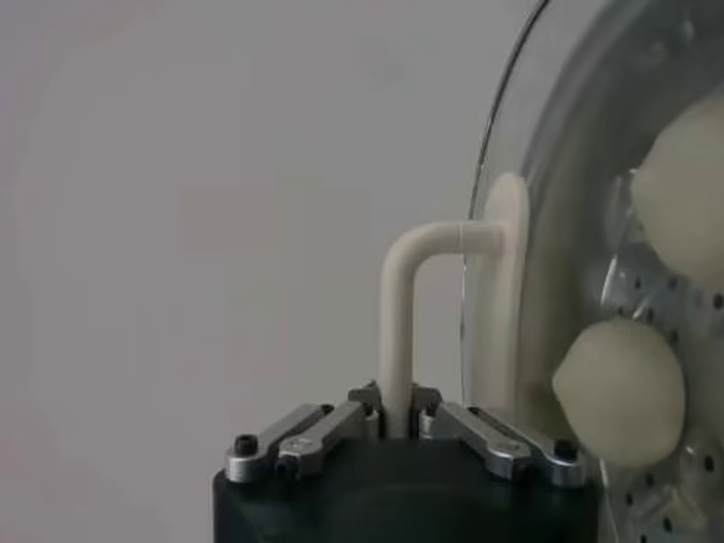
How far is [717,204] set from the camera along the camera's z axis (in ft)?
0.523

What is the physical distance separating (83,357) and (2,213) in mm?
174

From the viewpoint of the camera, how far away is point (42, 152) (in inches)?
20.31

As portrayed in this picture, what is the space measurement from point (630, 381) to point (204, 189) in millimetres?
434

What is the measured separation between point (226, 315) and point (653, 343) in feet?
1.328

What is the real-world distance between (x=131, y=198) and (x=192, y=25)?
190 mm

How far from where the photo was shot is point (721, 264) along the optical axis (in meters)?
0.166

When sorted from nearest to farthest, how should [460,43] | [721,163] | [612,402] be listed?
[721,163] < [612,402] < [460,43]

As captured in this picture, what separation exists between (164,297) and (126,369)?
0.296ft

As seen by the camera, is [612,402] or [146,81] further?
[146,81]

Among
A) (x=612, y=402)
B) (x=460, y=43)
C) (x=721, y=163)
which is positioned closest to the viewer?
(x=721, y=163)

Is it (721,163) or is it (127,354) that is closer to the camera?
(721,163)

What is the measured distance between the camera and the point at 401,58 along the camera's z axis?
0.501 metres

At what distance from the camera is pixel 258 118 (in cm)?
50.7

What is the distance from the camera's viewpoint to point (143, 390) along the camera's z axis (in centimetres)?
53.1

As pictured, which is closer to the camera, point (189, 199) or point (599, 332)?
point (599, 332)

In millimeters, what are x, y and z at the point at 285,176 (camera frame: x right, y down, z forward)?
(-79, -98, 507)

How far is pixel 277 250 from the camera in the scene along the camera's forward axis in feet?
1.684

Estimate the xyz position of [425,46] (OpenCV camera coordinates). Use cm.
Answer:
(6.5, -23.1, 50.1)

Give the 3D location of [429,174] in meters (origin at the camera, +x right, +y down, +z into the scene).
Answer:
(0.070, -0.100, 0.505)

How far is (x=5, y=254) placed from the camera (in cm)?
52.0

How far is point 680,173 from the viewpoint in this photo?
168mm

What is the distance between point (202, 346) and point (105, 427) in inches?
5.54
